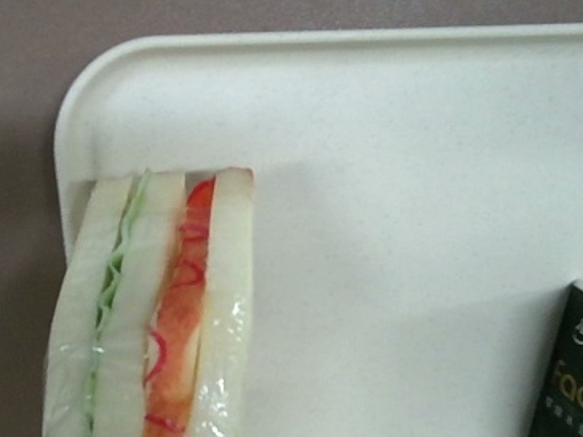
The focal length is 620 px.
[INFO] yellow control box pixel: Not found
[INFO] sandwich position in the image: (152, 369)
